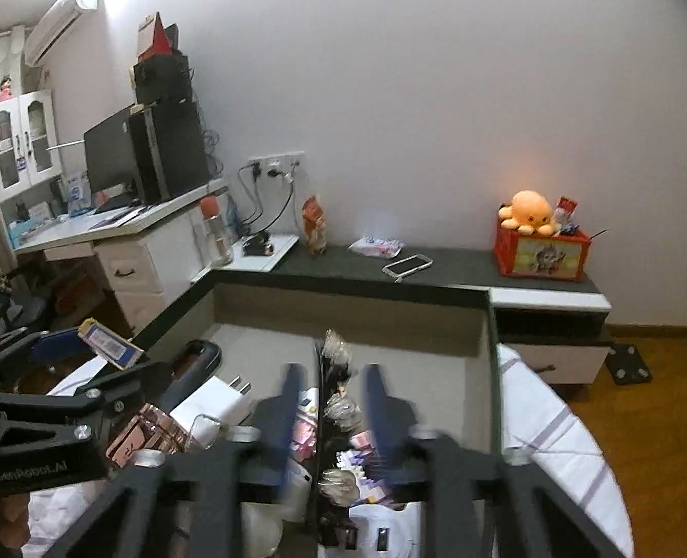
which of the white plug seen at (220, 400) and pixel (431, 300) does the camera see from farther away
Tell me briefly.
Probably pixel (431, 300).
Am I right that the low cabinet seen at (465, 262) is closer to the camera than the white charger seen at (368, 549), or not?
no
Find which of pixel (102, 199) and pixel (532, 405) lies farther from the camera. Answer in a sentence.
I think pixel (102, 199).
